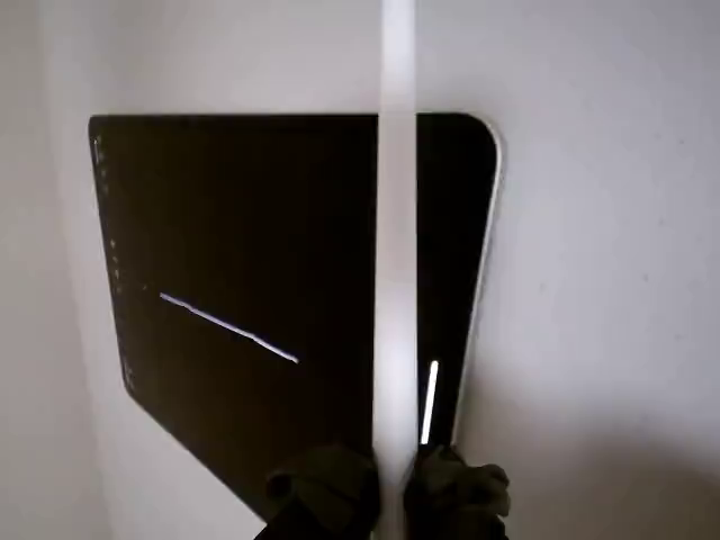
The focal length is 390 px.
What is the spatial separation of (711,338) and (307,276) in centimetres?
12.2

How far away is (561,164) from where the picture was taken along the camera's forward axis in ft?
0.322

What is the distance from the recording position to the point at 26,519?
44.3 cm

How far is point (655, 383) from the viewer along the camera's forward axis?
9.5 cm

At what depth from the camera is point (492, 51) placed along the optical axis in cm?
10.3

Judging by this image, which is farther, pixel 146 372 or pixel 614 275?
pixel 146 372

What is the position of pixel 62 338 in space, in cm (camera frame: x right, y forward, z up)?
(-27.8, 41.0, -4.4)

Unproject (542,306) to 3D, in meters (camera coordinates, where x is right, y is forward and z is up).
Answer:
(0.059, 0.108, -0.003)

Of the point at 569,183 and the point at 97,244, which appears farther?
the point at 97,244

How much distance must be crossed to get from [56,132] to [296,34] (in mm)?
310

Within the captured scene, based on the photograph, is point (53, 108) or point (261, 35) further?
point (53, 108)

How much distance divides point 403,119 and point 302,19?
62mm

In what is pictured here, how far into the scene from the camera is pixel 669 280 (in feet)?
0.293

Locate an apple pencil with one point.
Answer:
(396,258)

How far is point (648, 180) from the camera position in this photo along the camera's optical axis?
0.289ft

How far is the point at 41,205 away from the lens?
367 mm

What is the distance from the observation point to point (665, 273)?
0.090 meters

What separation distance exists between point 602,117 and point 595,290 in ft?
0.136
